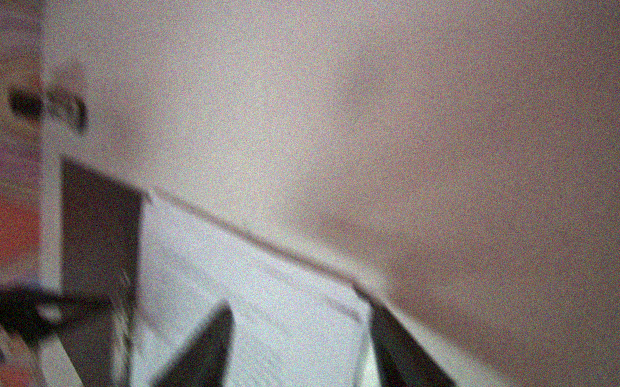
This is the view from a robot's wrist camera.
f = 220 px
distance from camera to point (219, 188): 16.2cm
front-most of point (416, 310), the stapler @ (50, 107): Point (416, 310)
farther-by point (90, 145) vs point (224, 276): 13.3cm
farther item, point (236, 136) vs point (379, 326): Point (236, 136)
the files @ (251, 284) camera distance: 14.8cm
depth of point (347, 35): 11.0cm
